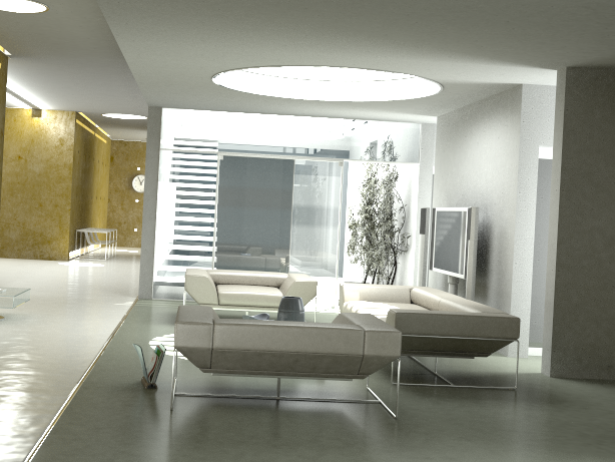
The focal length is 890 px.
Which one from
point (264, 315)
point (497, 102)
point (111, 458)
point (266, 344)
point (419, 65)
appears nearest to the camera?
point (111, 458)

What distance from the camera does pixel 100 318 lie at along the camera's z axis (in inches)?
394

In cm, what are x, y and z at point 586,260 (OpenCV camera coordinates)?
(242, 25, 791)

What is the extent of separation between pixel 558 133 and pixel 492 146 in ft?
5.79

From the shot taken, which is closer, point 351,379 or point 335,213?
point 351,379

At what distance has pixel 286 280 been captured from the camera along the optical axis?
410 inches

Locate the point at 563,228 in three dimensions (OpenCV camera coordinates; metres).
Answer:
(2.22, -0.02, 7.87)

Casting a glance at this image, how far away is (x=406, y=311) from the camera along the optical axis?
23.4 feet

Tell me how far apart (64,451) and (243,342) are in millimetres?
1473

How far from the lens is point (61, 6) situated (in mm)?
8948

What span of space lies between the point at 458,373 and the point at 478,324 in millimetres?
828

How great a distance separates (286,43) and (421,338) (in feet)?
8.62

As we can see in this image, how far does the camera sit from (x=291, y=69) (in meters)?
10.3

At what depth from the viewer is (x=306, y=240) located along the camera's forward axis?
41.4 ft

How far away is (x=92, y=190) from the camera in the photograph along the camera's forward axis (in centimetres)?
2304

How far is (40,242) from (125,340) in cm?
1145

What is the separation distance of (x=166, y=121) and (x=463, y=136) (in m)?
4.19

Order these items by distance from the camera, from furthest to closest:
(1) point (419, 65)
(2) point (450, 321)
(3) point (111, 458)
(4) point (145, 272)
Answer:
(4) point (145, 272) → (1) point (419, 65) → (2) point (450, 321) → (3) point (111, 458)

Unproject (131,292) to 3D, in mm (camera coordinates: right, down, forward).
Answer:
(-2638, 917, 13216)

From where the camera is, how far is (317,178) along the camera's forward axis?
1262 centimetres

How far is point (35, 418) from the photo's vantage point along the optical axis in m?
5.24

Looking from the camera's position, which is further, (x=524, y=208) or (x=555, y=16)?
(x=524, y=208)

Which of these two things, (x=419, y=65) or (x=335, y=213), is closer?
(x=419, y=65)
